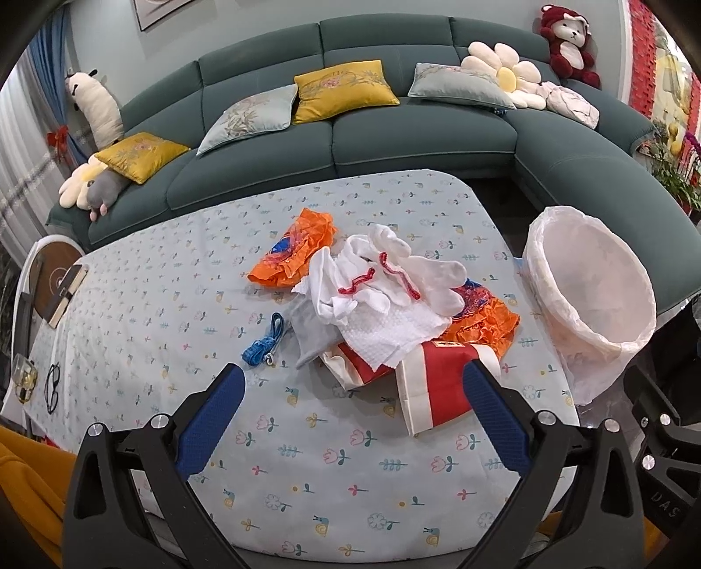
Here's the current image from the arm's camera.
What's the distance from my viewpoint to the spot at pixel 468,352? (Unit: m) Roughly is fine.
0.20 m from the camera.
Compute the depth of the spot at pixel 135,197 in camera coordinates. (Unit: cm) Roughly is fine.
Roughly 88 cm.
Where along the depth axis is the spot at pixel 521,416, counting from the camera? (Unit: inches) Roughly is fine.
I'd estimate 3 in.
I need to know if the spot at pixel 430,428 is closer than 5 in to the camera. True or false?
false
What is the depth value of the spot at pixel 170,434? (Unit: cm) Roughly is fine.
6 cm or so.
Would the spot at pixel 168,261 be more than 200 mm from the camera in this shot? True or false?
true
